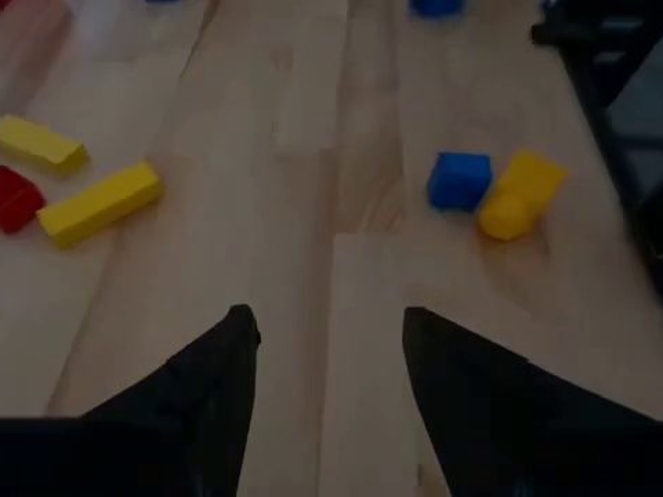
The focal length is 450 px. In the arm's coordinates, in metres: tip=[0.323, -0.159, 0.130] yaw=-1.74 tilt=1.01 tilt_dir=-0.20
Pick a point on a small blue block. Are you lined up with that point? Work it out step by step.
Small blue block: at (462, 177)
Where the gripper would land if lowered straight down: (301, 459)
Error right in the image ≈ 0.098 m
Error up in the image ≈ 0.155 m
Image right, in the arm's axes = (cos(yaw), sin(yaw)) = (cos(-1.74), sin(-1.74)) = (-0.168, -0.986)
Image up, in the arm's axes = (-sin(yaw), cos(yaw)) = (0.986, -0.168)
Move = error right · image right + error up · image up = 0.098 · (-0.168, -0.986) + 0.155 · (0.986, -0.168) = (0.136, -0.123) m
New position = tip + move = (0.323, -0.159) + (0.136, -0.123) = (0.459, -0.282) m
Length of the move = √(0.136² + (-0.123)²) = 0.183 m
Lined up (within 0.02 m)? 0.183 ≥ 0.02, so no
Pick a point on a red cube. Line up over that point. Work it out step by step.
Red cube: at (2, 193)
Where the gripper would land if lowered straight down: (301, 459)
Error right in the image ≈ -0.186 m
Error up in the image ≈ 0.144 m
Image right, in the arm's axes = (cos(yaw), sin(yaw)) = (cos(-1.74), sin(-1.74)) = (-0.168, -0.986)
Image up, in the arm's axes = (-sin(yaw), cos(yaw)) = (0.986, -0.168)
Move = error right · image right + error up · image up = -0.186 · (-0.168, -0.986) + 0.144 · (0.986, -0.168) = (0.173, 0.159) m
New position = tip + move = (0.323, -0.159) + (0.173, 0.159) = (0.496, 0.000) m
Length of the move = √(0.173² + 0.159²) = 0.235 m
Lined up before moving (within 0.02 m)? 0.235 ≥ 0.02, so no
